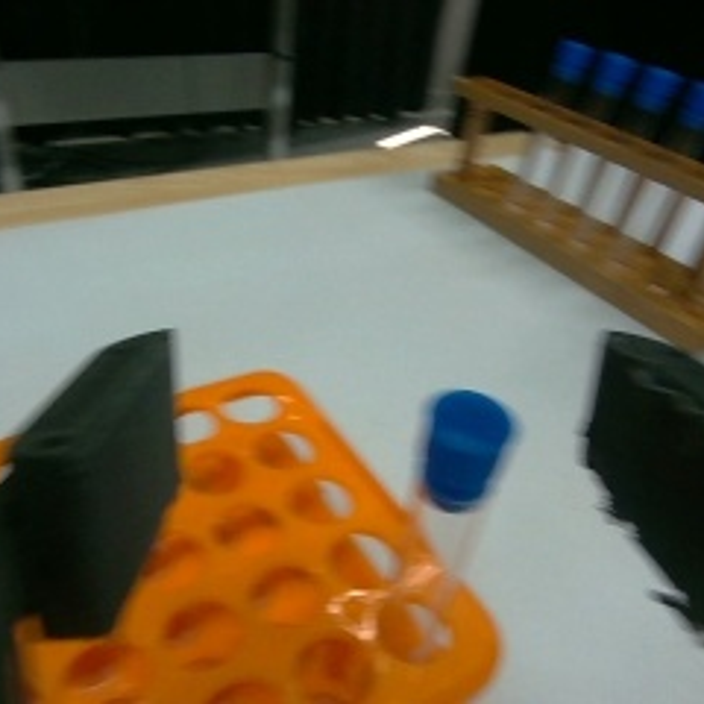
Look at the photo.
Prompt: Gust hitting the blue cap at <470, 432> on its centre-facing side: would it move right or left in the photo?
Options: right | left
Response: right

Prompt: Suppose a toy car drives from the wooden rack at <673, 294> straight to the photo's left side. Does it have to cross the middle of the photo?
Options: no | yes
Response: yes

